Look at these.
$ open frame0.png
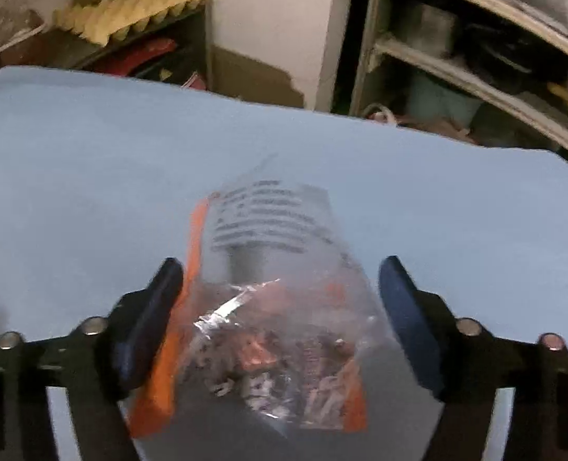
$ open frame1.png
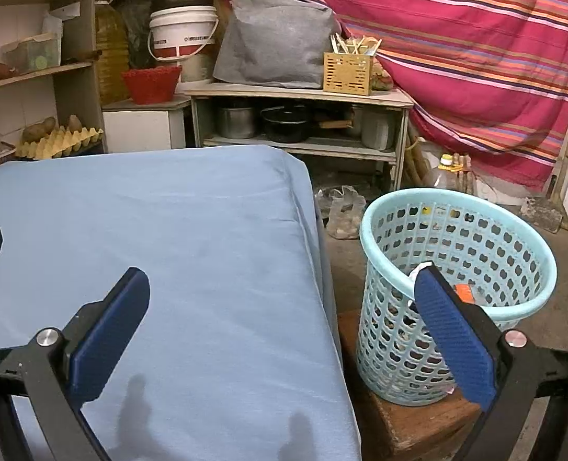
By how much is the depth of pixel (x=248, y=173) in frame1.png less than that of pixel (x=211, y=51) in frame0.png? 0.181 m.
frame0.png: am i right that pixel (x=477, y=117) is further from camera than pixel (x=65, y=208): Yes.
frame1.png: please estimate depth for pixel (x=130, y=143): ~1.054 m.
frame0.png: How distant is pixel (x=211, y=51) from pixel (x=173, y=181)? ~0.675 m.
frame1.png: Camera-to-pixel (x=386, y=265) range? ~0.281 m.
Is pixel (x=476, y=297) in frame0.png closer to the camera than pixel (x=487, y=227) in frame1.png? Yes.
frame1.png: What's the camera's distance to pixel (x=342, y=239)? ~1.238 m.
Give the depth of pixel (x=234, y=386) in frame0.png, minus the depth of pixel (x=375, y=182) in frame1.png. -1.172 m.
